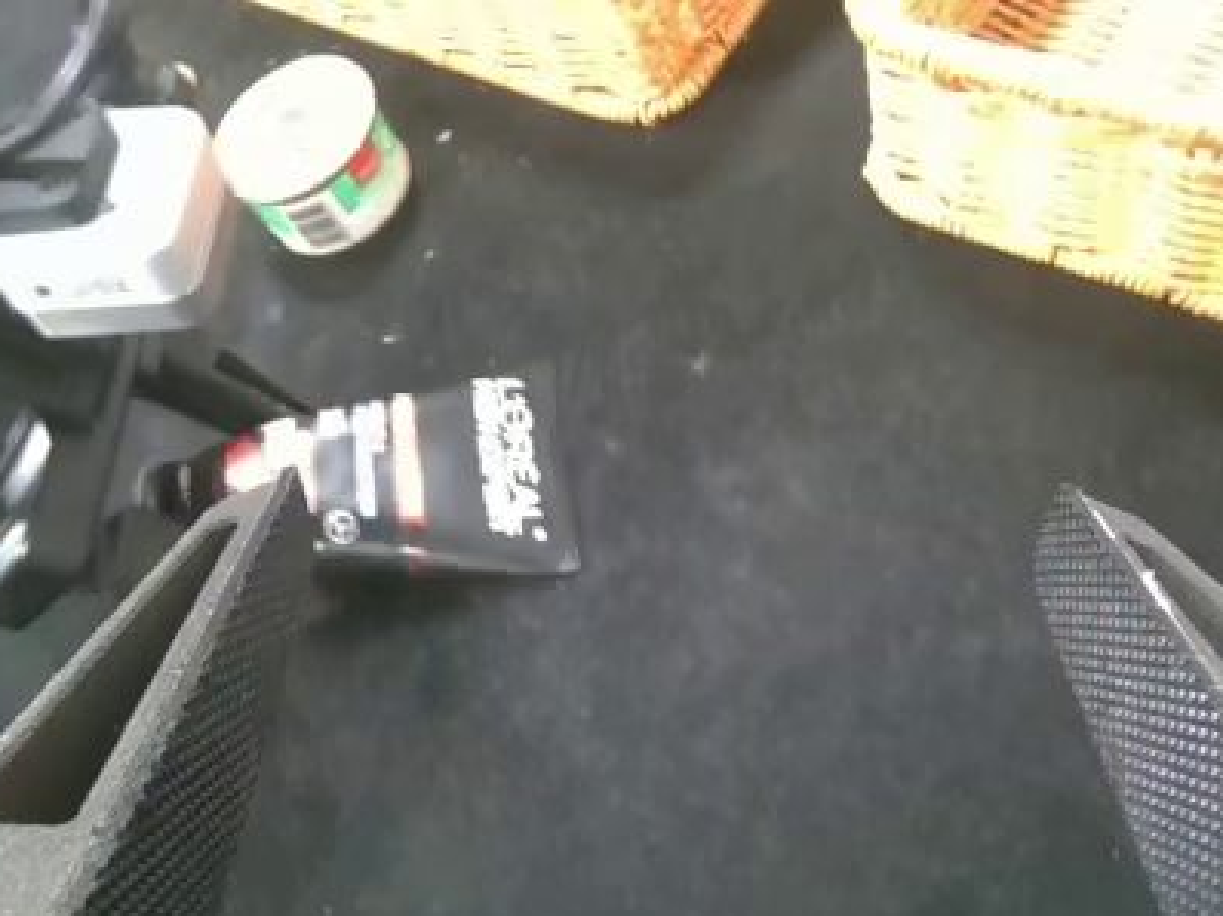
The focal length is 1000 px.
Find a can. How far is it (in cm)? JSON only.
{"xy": [308, 142], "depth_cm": 36.1}
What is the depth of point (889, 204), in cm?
31.1
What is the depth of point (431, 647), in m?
0.314
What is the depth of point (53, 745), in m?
0.089
